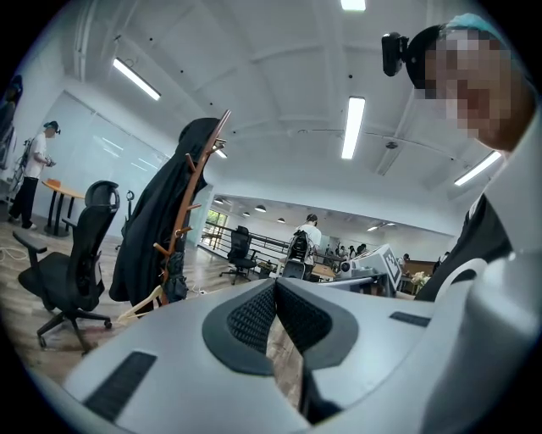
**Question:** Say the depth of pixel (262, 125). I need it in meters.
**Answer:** Somewhere near 2.982 m.

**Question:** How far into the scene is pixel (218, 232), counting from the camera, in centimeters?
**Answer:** Somewhere near 464.8 cm.

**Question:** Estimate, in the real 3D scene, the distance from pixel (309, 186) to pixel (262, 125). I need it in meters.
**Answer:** About 2.128 m.

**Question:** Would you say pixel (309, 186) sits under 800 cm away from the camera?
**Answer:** yep

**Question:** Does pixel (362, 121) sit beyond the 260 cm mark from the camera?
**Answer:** nope

